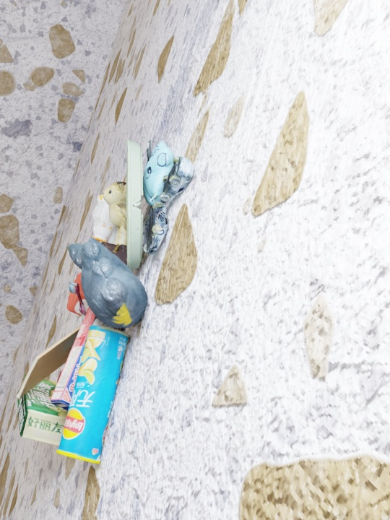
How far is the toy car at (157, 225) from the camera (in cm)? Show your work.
Edge pixels: (156, 206), (155, 253)
Actual size across the line of sight ≈ 7.5 cm
Apparent size = √((156 - 155)² + (253 - 206)²) = 47 px
Focal length ≈ 660 px
Distance = focal length · actual size / apparent size = 660 · 7.5 / 47 = 105.3 cm
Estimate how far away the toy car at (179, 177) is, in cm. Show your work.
Edge pixels: (187, 158), (165, 203)
Actual size across the line of sight ≈ 7.9 cm
Apparent size = √((187 - 165)² + (203 - 158)²) = 50 px
Distance = focal length · actual size / apparent size = 660 · 7.9 / 50 = 104.3 cm
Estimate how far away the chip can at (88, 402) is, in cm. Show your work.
Edge pixels: (110, 328), (78, 459)
Actual size across the line of sight ≈ 21.8 cm
Apparent size = √((110 - 78)² + (459 - 328)²) = 135 px
Distance = focal length · actual size / apparent size = 660 · 21.8 / 135 = 106.6 cm
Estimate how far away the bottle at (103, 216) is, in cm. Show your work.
Edge pixels: (103, 195), (103, 242)
Actual size across the line of sight ≈ 10.7 cm
Apparent size = 242 - 195 = 47 px
Distance = focal length · actual size / apparent size = 660 · 10.7 / 47 = 150.3 cm
